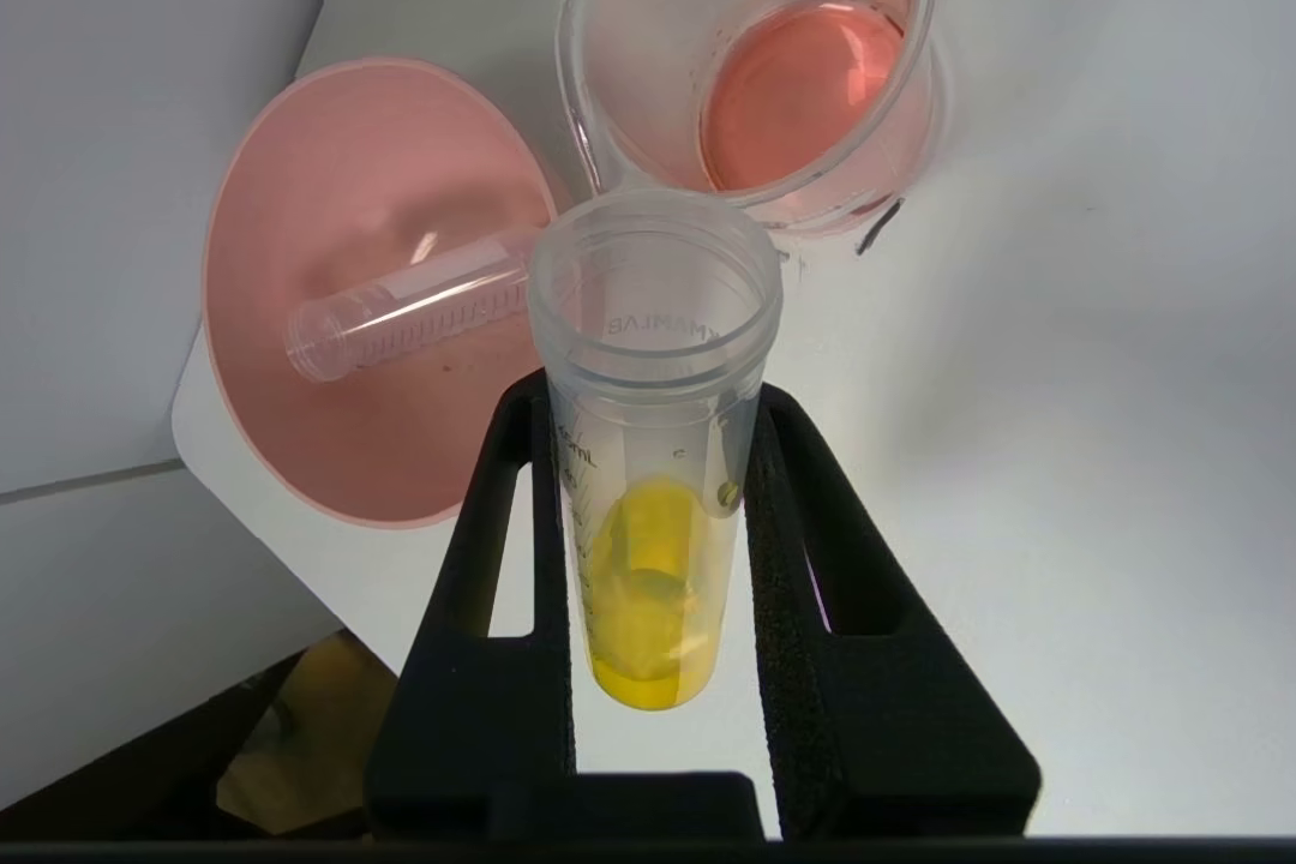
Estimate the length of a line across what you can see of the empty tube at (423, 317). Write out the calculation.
Physical size ≈ 3.1 cm
Opposite edges: (406, 269), (433, 345)
Apparent size = sqrt((433 - 406)^2 + (345 - 269)^2) = 81 px
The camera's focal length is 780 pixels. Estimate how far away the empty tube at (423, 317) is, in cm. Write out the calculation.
Distance = focal length * physical size / apparent size = 780 * 3.1 / 81 = 29.9 cm
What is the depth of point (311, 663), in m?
1.497
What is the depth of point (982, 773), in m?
0.064
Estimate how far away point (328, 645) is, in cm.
147.2
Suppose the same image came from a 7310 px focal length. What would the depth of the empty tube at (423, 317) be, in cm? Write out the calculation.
Distance = focal length * physical size / apparent size = 7310 * 3.1 / 81 = 279.8 cm
